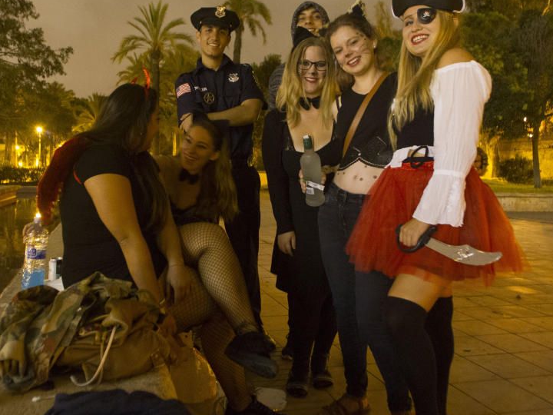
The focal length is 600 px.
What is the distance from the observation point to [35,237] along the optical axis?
149 inches

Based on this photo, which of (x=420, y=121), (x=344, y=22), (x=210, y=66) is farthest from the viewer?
(x=210, y=66)

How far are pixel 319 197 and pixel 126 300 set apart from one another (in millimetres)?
1285

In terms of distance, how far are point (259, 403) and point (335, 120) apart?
1.56 m

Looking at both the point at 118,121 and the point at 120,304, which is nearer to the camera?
the point at 120,304

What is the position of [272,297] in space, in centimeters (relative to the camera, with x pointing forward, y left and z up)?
(608, 5, -91)

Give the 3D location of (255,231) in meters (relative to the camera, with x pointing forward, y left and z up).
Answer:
(4.21, 0.15, -0.17)

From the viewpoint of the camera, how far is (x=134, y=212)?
260 centimetres

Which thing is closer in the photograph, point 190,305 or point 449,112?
point 449,112

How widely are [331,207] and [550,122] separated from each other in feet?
102

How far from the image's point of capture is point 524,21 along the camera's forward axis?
2670 cm

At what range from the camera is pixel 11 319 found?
2.15 meters

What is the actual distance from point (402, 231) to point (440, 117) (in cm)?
46

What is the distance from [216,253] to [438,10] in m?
1.49

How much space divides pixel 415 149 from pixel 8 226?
1202 centimetres

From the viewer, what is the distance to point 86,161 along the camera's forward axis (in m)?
2.57

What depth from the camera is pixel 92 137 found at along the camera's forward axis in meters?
2.68

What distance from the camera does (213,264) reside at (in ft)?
9.63

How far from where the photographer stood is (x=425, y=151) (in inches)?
97.4

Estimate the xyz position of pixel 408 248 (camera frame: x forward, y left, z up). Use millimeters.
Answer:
(2348, -503, -157)

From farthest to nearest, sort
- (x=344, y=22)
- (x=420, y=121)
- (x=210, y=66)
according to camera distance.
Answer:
(x=210, y=66) → (x=344, y=22) → (x=420, y=121)

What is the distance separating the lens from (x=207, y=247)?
9.79 ft

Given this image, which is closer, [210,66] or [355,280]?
[355,280]
